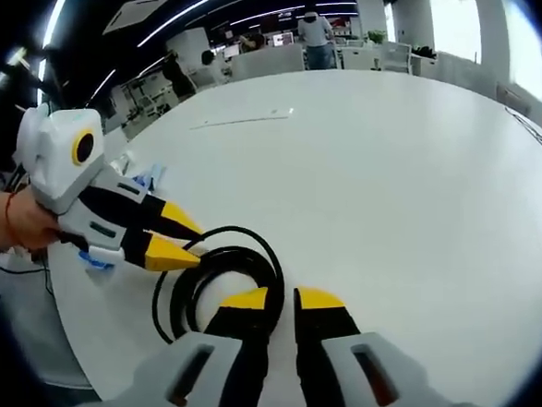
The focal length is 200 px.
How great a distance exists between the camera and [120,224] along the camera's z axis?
0.143 metres

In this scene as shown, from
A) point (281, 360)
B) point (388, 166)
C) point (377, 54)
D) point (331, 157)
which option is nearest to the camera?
point (281, 360)

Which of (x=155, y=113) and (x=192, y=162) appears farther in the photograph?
(x=155, y=113)

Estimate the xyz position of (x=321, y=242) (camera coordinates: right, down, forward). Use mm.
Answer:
(44, 34, 164)

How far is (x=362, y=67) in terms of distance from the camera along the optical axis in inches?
82.41

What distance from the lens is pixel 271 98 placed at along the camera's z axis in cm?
49.3

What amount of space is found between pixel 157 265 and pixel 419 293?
20.3 cm

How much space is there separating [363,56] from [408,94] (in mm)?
2590

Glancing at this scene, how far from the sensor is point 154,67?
374.2 centimetres

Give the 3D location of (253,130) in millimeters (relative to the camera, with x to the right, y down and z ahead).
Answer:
(-34, -140, 355)

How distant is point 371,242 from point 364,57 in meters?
3.080

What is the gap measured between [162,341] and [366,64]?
3234 millimetres

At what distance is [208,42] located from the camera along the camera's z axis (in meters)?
3.877

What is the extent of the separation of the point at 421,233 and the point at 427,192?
6.1 cm

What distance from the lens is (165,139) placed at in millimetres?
484

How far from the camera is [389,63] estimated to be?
1.853 m

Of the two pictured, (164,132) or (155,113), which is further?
(155,113)

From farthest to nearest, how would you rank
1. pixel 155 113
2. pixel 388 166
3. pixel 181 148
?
1. pixel 155 113
2. pixel 181 148
3. pixel 388 166

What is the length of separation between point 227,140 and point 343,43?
4.207m

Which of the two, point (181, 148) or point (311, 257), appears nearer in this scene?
point (311, 257)

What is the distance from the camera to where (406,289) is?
0.370 feet

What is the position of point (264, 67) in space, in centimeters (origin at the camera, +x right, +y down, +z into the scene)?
(-4.3, -77.4, 91.8)

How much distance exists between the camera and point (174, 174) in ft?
1.033
